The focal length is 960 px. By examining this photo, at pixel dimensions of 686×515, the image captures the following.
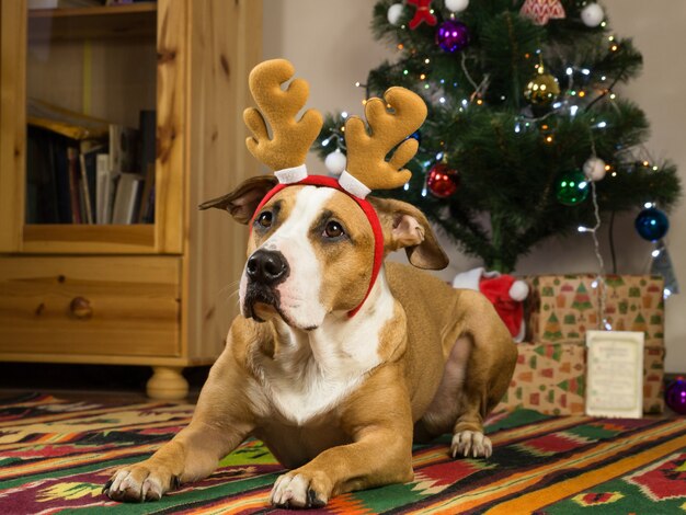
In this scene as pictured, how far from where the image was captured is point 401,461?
1.52 meters

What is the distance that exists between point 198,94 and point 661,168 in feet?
4.97

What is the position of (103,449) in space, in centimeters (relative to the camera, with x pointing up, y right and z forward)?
(-38, -48, 190)

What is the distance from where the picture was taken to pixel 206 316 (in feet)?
10.3

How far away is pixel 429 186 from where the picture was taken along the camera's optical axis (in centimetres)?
301

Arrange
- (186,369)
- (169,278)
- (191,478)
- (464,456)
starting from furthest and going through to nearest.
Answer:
(186,369)
(169,278)
(464,456)
(191,478)

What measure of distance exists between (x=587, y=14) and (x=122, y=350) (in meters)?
1.83

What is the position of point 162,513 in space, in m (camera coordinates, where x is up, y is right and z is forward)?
(-0.34, -0.24, 1.27)

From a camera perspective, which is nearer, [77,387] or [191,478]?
[191,478]

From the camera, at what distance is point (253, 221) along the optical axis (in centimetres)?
158

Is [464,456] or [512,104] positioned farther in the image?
[512,104]

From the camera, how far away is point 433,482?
5.17 feet

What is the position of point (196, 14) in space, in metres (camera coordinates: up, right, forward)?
(0.78, -0.47, 3.08)

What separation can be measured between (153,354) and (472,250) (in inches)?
43.4

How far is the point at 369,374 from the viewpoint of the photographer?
1.59 meters

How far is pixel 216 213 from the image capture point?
10.6 ft

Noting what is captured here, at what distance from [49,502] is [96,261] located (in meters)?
1.77

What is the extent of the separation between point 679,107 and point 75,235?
2167mm

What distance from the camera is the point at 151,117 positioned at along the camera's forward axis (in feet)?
10.1

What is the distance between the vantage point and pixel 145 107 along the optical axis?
3.10 metres

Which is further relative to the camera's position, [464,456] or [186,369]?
[186,369]

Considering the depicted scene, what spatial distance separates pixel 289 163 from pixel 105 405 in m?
1.40

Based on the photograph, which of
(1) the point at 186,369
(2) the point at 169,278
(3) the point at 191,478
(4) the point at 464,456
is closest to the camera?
(3) the point at 191,478
